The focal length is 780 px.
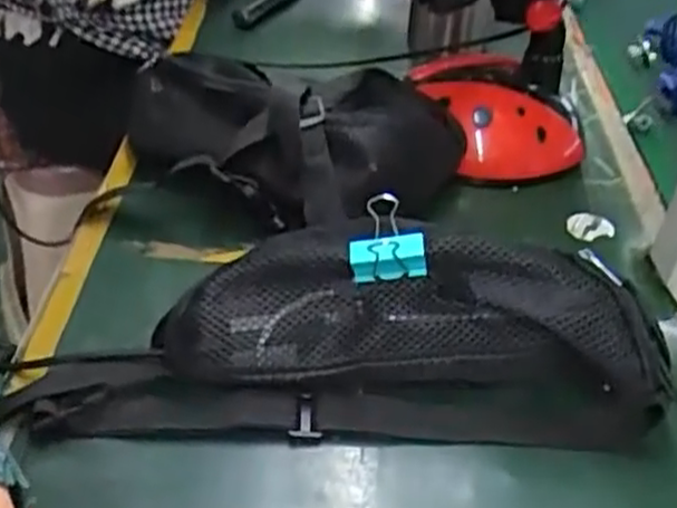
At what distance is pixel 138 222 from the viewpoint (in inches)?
22.42

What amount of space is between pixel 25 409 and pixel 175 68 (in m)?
0.307

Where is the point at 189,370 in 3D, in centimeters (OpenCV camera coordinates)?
(-8.4, 6.5, 43.7)

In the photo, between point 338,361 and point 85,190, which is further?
point 85,190

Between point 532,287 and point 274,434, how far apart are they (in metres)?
0.162

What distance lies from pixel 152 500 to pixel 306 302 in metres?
0.130

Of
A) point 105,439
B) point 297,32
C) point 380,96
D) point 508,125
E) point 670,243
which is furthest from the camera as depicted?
point 297,32

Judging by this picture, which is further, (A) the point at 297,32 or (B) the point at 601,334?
(A) the point at 297,32

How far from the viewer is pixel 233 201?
1.778ft

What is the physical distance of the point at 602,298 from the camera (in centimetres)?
41.9

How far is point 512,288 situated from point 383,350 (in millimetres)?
79

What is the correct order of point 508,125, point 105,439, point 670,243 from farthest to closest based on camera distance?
point 508,125 > point 670,243 > point 105,439

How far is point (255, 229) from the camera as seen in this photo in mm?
544

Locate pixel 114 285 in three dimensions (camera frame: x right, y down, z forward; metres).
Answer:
(-0.146, 0.020, 0.508)

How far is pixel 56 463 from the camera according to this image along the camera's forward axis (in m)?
0.404

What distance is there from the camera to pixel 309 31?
0.856 m

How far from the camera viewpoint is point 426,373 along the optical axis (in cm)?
44.1

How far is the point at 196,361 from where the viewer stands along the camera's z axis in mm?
437

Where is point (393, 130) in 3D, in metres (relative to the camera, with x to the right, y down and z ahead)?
(0.039, -0.087, 0.550)

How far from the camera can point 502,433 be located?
0.432 meters

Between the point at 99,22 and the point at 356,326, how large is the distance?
0.606 metres

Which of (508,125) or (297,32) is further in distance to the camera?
(297,32)

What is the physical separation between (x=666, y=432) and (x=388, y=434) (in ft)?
0.503
